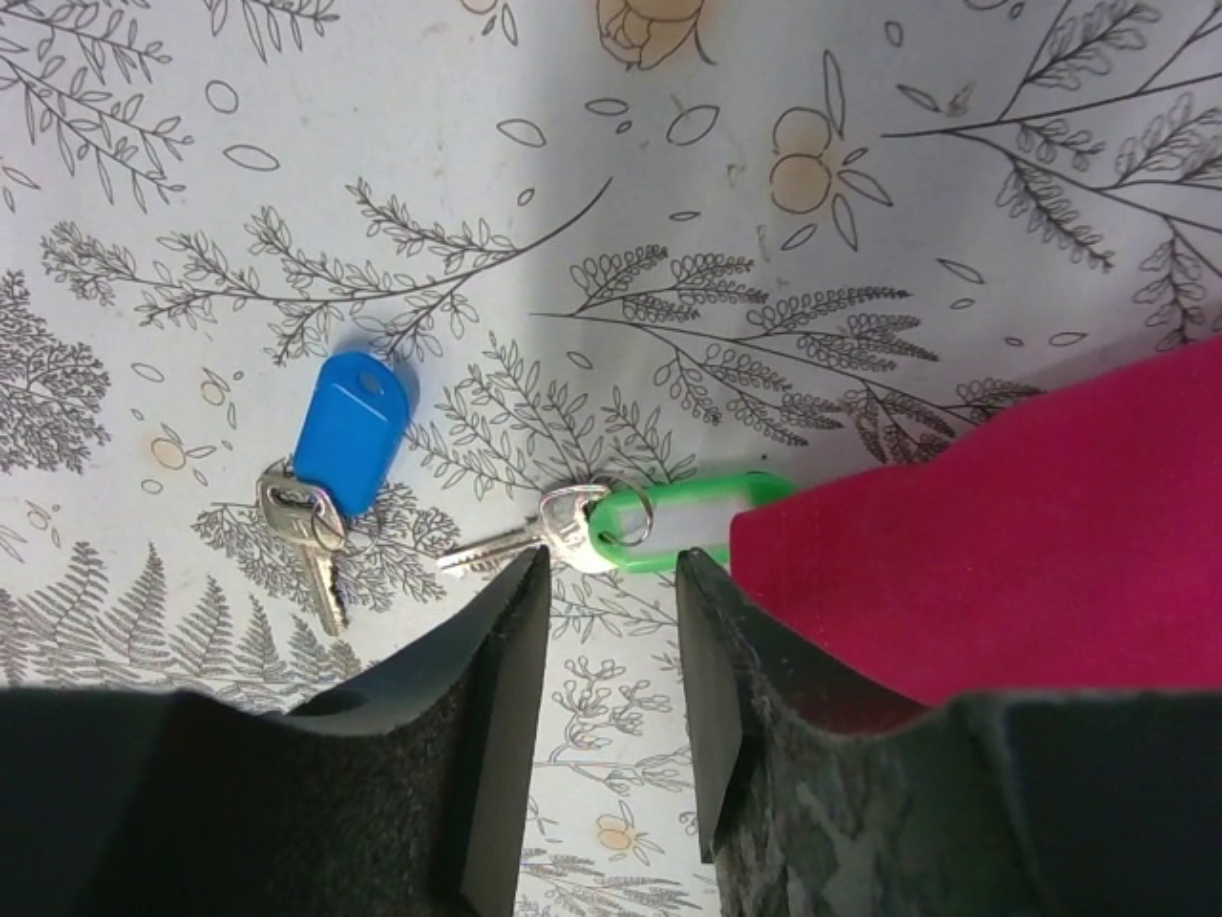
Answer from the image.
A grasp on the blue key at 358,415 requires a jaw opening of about 2 cm.
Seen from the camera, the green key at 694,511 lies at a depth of 17 cm.
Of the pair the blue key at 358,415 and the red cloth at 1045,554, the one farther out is the blue key.
